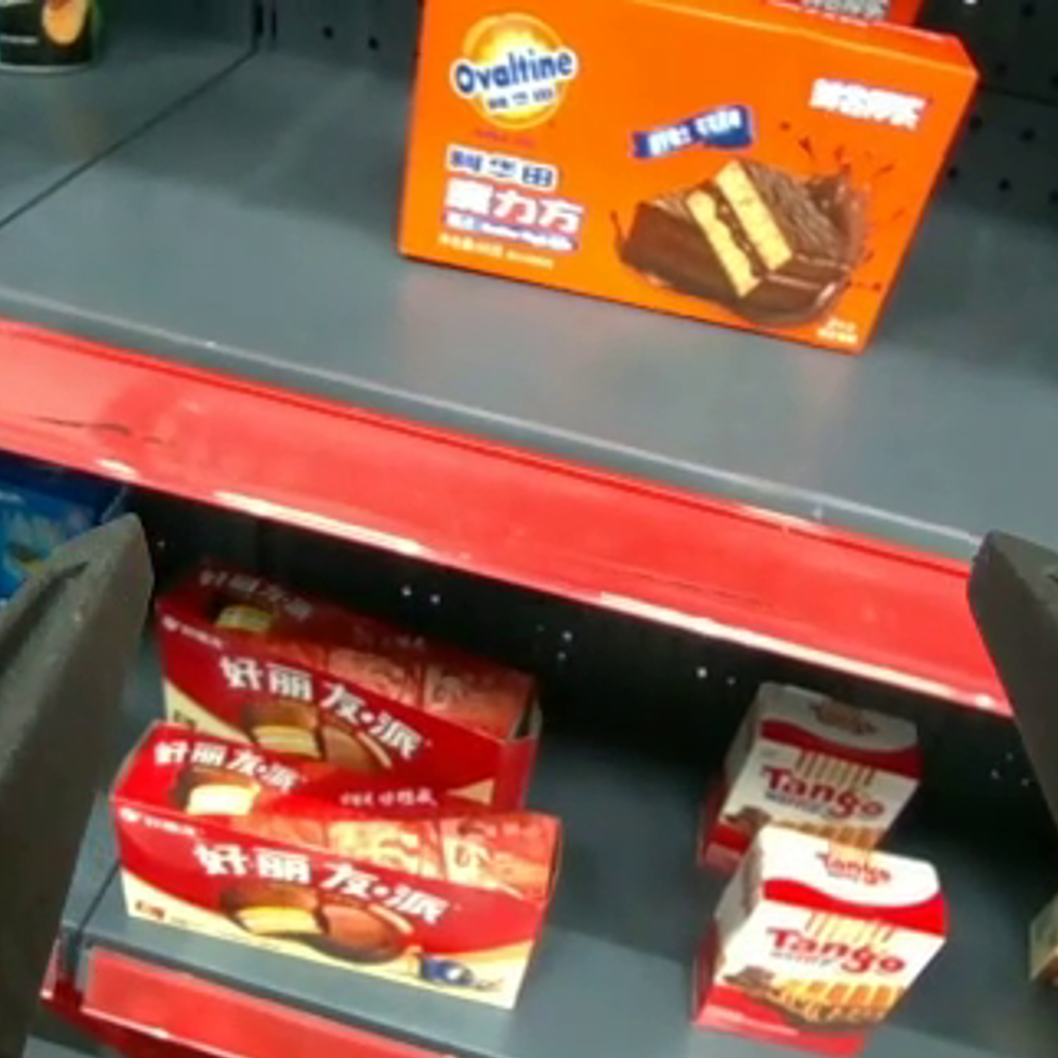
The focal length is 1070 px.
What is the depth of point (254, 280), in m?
0.362
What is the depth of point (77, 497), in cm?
68.4
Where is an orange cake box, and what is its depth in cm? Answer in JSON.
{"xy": [675, 149], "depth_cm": 34.9}
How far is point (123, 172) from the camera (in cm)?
41.3
